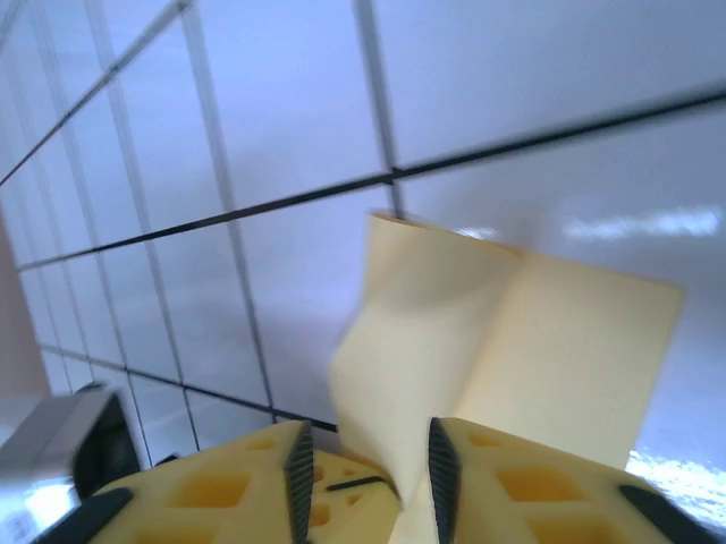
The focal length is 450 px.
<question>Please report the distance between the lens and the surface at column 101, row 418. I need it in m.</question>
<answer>0.146</answer>
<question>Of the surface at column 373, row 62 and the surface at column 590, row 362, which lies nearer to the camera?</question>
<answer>surface at column 590, row 362</answer>
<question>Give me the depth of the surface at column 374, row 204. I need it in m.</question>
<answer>0.155</answer>
